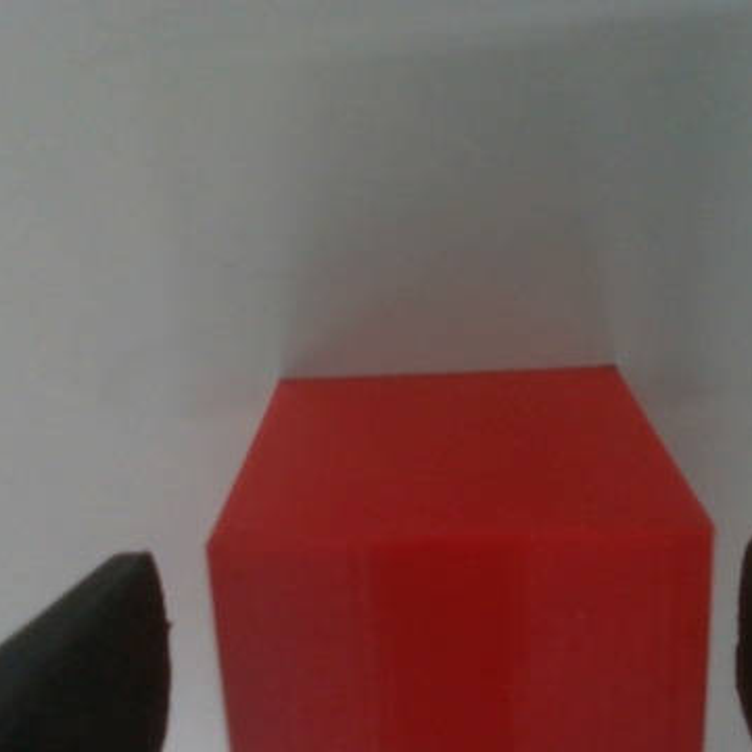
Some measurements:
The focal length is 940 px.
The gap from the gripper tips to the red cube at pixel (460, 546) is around 30 mm.
